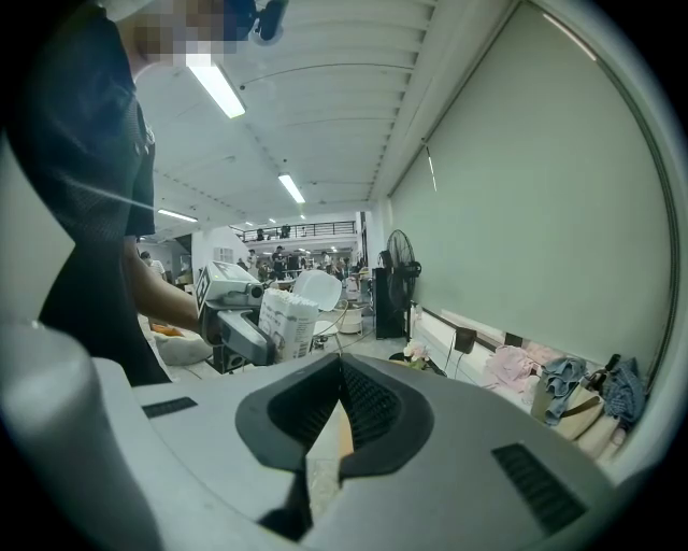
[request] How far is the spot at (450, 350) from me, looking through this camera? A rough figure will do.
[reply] Close to 47 inches.
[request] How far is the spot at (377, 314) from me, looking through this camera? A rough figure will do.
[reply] Close to 96 inches.
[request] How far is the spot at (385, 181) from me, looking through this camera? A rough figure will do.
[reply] Close to 112 inches.
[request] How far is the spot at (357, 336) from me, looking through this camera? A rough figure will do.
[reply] Close to 99 inches.
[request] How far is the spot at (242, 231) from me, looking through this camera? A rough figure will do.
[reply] Close to 206 inches.
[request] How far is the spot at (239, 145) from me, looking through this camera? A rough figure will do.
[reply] Close to 68 inches.
